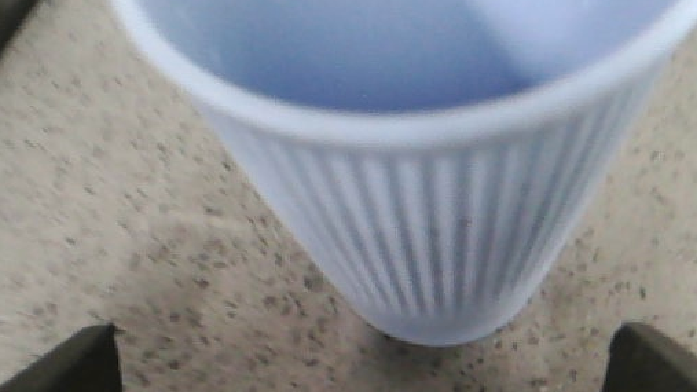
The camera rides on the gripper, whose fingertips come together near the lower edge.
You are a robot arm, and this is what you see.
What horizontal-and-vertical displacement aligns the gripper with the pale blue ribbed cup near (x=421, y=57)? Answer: Go 1.1 cm to the right and 4.6 cm up.
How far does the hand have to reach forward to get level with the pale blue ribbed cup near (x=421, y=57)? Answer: 5.4 cm in the pointing direction.
